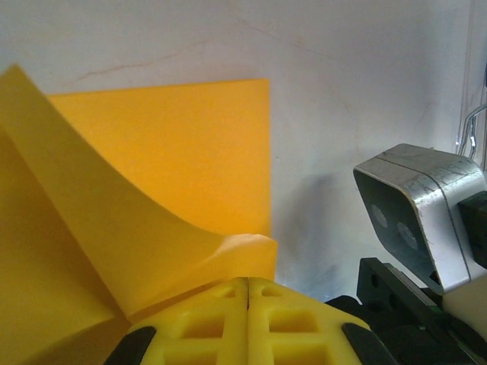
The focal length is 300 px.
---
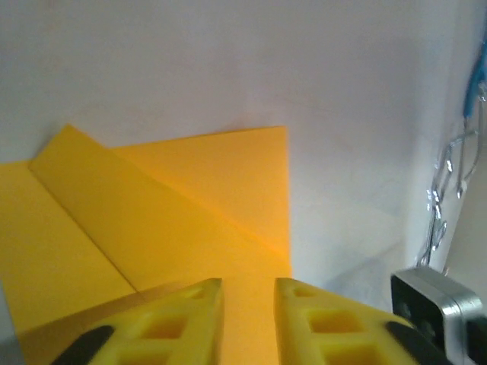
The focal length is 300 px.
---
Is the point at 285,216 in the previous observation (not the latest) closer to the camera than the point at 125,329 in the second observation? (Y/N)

N

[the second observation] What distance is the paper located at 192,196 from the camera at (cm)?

10.3 cm

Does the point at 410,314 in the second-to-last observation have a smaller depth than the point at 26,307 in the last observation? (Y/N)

N

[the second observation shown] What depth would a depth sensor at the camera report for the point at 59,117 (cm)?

7.0 cm

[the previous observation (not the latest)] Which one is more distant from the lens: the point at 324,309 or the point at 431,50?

the point at 431,50

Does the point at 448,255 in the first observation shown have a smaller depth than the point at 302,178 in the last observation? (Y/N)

Y

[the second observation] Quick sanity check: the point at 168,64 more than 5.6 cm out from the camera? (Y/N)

Y

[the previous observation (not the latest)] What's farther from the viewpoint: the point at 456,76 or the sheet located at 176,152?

the point at 456,76

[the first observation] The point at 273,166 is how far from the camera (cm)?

11.4 cm

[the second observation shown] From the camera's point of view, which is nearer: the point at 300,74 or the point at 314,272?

the point at 300,74

